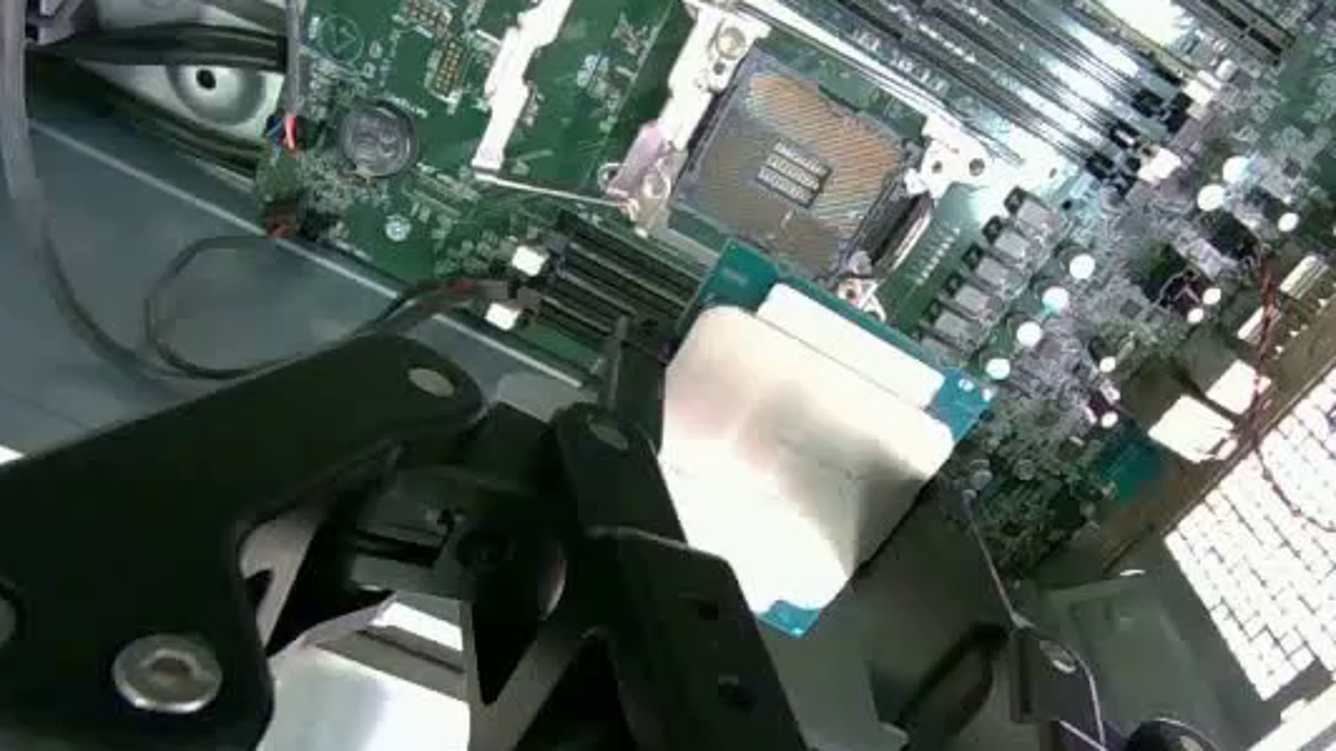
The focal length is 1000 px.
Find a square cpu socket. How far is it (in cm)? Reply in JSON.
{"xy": [789, 169], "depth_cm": 29.5}
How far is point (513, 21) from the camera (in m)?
0.276
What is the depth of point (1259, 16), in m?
0.270
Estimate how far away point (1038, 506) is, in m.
0.364
